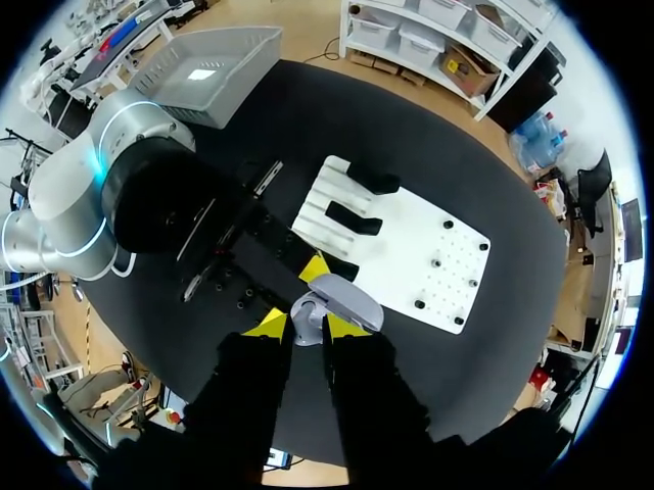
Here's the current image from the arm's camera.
- lens-to-pixel column 425, row 169 distance (centimeters): 29.2
- distance from camera to the case at column 337, row 298 (centimeters): 11.1
- distant one of pixel column 251, row 300, the black stands at column 353, row 218: black stands at column 353, row 218
